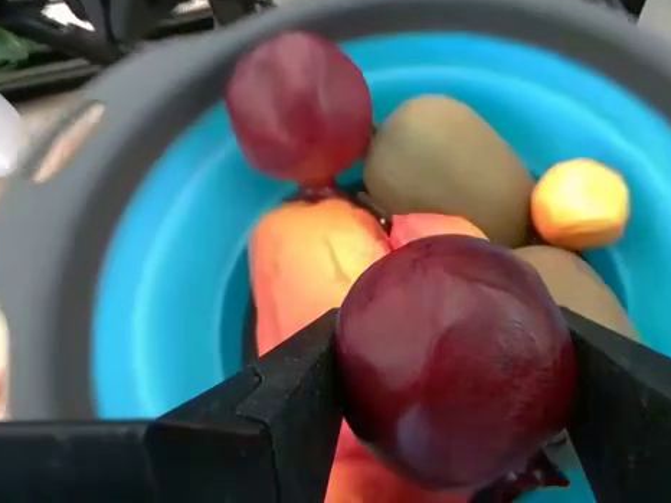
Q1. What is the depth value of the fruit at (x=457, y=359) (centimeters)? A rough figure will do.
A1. 8 cm

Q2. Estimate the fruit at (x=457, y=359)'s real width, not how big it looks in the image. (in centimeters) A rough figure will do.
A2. 4 cm

